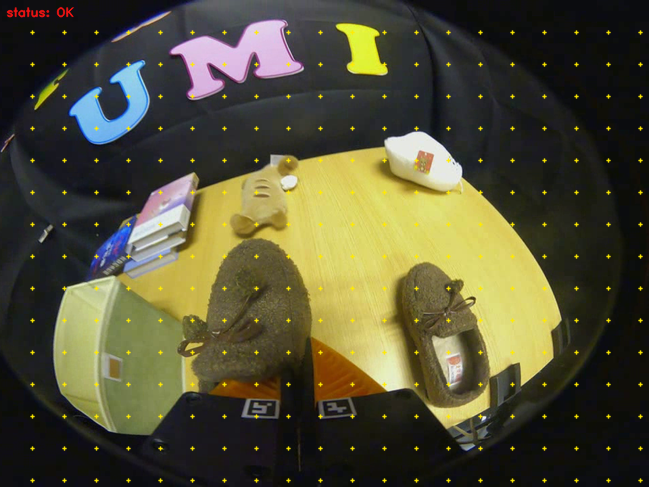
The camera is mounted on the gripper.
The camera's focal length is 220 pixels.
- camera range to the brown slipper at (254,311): 0.120 m
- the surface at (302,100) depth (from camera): 0.554 m
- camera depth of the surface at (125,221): 0.659 m
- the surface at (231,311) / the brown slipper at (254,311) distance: 0.014 m
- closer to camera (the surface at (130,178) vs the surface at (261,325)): The surface at (261,325)
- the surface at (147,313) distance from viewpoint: 0.221 m
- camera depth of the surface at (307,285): 0.353 m
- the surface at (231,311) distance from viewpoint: 0.119 m
